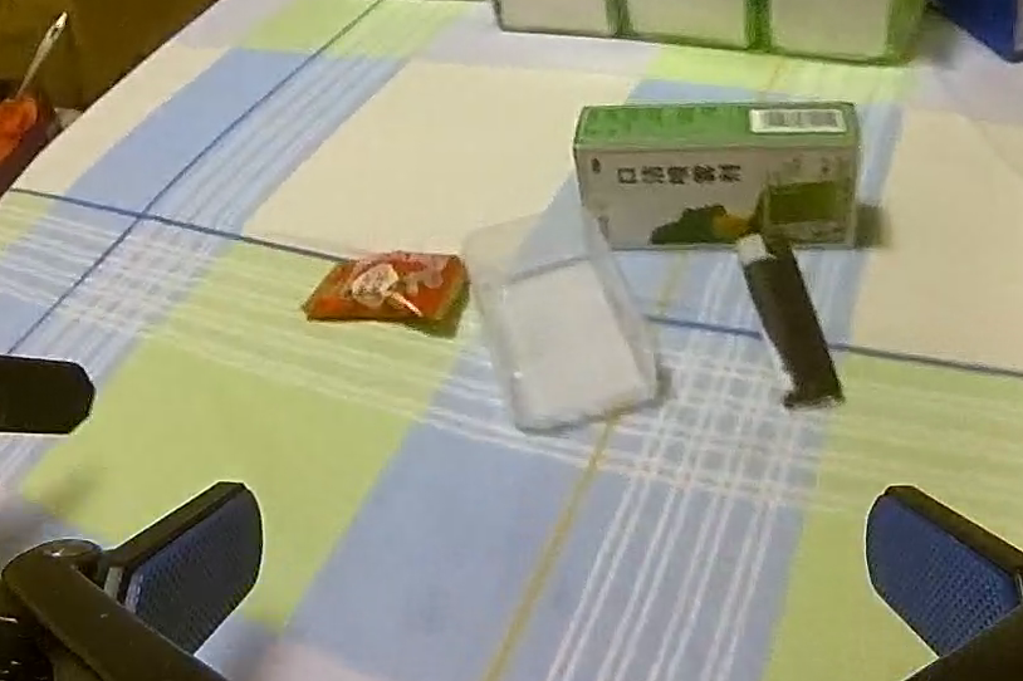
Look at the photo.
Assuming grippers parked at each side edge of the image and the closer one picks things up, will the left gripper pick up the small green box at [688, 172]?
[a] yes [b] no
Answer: [b]
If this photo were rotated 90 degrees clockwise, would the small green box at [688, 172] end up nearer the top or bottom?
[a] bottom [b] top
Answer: [a]
